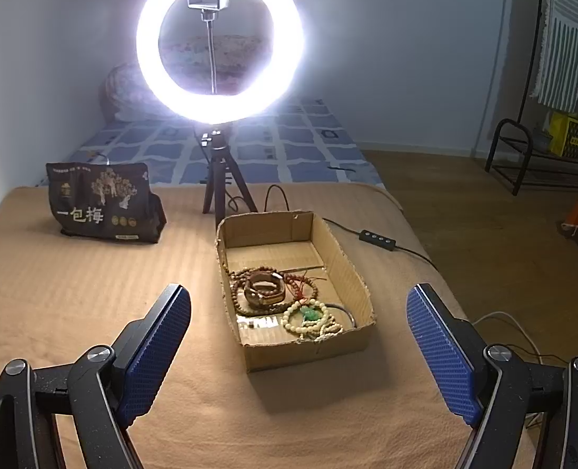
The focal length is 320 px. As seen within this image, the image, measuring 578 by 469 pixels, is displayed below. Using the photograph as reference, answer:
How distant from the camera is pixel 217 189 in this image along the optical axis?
542 millimetres

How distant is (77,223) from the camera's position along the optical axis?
1.753 feet

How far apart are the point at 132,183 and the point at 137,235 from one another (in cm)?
9.6

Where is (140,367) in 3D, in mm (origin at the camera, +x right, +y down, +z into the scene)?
(-40, 37, 77)

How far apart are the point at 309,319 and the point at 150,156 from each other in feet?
2.36

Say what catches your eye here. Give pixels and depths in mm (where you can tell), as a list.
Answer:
- dark bangle [265, 291]
- thin dark hoop [348, 314]
- tan blanket [42, 298]: 413 mm
- dark snack bag [103, 202]: 523 mm
- lit ring light [220, 40]
- open cardboard box [361, 287]: 420 mm

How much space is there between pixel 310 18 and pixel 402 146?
97.1 centimetres

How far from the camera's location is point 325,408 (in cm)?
33.7

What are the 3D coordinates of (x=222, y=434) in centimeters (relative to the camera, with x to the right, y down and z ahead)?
(-7.3, 22.1, 30.3)

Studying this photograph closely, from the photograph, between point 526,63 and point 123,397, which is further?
point 526,63

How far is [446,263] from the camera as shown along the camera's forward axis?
1.08 meters

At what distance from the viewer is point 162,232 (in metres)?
0.59

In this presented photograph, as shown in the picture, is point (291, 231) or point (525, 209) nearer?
point (291, 231)

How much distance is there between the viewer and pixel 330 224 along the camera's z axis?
25.47 inches

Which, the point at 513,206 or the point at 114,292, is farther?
the point at 513,206

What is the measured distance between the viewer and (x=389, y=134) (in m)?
1.85

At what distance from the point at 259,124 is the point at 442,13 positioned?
1334 mm

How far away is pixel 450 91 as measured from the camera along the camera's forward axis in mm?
1696
